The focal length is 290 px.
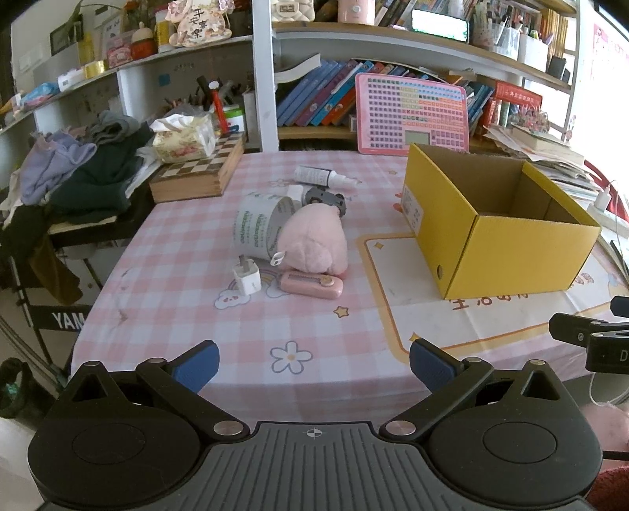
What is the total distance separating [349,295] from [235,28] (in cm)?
67.7

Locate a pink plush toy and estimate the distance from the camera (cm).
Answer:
(317,242), 30.5 cm

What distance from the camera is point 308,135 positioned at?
69.0 cm

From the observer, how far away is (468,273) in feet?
0.96

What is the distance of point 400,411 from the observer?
275 mm

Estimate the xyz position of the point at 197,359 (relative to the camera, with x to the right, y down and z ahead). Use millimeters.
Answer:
(-49, 36, 110)

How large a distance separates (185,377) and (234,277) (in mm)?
229

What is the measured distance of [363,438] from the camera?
0.186ft

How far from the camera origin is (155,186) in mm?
481

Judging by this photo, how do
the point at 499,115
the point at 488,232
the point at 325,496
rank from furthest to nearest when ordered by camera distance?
the point at 499,115 → the point at 488,232 → the point at 325,496

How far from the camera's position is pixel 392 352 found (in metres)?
0.27

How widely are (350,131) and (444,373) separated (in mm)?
716

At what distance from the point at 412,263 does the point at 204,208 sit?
0.35 meters

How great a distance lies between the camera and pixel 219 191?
502 mm

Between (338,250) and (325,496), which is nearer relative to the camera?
(325,496)

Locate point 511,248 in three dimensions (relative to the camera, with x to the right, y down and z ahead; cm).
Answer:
(21.2, -2.6, 26.8)

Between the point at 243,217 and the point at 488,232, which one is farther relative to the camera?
the point at 243,217

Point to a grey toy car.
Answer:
[325,198]

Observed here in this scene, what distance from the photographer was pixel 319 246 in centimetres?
30.6

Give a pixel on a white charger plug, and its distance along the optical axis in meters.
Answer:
[247,276], 0.315 meters

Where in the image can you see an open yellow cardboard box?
[506, 252]

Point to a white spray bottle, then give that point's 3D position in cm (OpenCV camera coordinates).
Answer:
[321, 177], at (1.1, -16.9, 50.9)

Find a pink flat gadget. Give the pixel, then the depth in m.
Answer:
[310,285], 0.322 m
